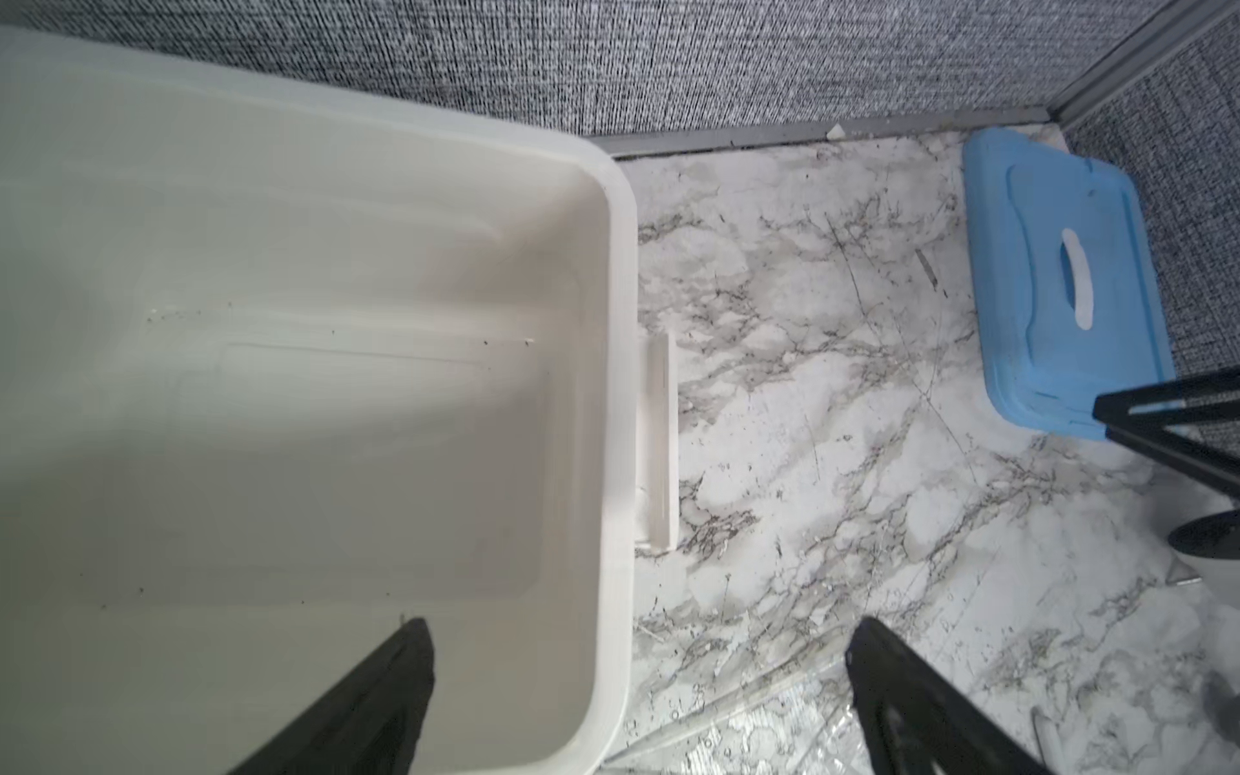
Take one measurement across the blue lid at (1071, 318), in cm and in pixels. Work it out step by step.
True span ≈ 32.4 cm
Edges: (1049, 146), (1087, 436)
Span in pixels = √((1087 − 1049)² + (436 − 146)²) = 292 px
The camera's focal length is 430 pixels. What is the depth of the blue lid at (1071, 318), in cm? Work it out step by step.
Depth = focal length × true span / span in pixels = 430 × 32.4 / 292 = 47.7 cm
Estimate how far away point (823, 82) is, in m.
0.44
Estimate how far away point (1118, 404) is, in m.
0.26
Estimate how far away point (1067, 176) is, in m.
0.51
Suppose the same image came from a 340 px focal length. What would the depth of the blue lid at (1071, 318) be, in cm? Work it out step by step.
Depth = focal length × true span / span in pixels = 340 × 32.4 / 292 = 37.7 cm
